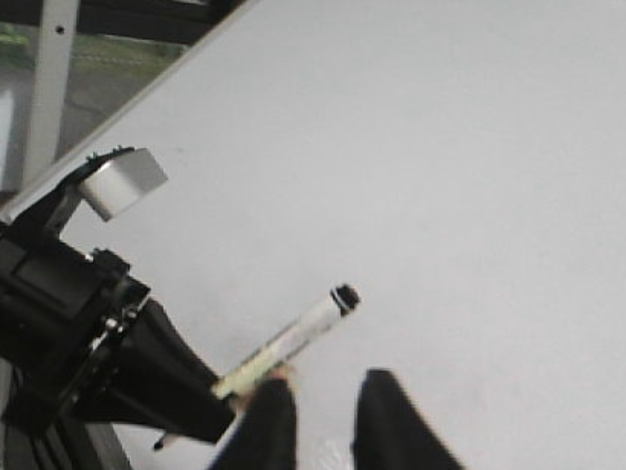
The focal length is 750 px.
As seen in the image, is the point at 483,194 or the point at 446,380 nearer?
the point at 446,380

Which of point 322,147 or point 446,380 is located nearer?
point 446,380

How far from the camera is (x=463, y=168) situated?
59.9cm

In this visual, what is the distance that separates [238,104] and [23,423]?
526mm

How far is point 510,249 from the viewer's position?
20.91 inches

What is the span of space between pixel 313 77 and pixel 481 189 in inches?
10.63

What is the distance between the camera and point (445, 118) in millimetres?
643

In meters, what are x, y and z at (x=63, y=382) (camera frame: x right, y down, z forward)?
(-0.109, 0.065, 0.333)

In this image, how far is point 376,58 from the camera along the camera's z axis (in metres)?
0.740

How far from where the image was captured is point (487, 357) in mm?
491

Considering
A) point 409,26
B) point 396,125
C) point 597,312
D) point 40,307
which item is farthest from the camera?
point 409,26

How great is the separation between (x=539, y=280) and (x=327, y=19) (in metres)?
0.442

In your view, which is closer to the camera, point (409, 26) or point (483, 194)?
point (483, 194)

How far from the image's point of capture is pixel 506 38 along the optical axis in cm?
66.0

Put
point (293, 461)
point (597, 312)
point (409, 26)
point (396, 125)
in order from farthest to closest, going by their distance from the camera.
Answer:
point (409, 26), point (396, 125), point (597, 312), point (293, 461)

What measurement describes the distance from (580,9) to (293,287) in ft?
1.113

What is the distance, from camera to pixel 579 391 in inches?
17.61

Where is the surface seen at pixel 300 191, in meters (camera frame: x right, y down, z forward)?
(-0.012, -0.040, 0.683)

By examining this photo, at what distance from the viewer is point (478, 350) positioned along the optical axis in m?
0.497

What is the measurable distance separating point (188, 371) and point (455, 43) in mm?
450

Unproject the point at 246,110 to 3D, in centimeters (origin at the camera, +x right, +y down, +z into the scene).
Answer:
(-7.1, -13.3, 80.1)

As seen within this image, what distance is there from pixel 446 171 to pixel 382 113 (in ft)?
0.361

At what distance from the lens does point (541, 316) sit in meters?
0.489
